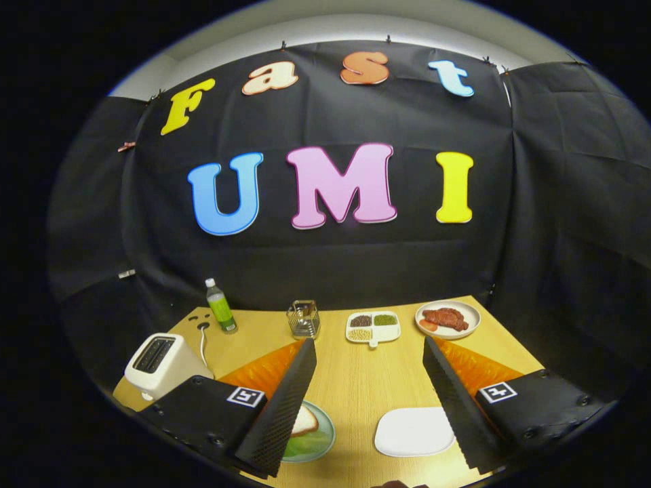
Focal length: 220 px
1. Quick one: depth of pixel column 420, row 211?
0.69 metres
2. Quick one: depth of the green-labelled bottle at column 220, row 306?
0.62 metres
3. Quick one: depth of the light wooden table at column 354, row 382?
0.39 metres
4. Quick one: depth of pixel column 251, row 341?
0.58 metres
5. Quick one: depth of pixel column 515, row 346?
0.34 metres
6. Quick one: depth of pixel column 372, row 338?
0.53 metres
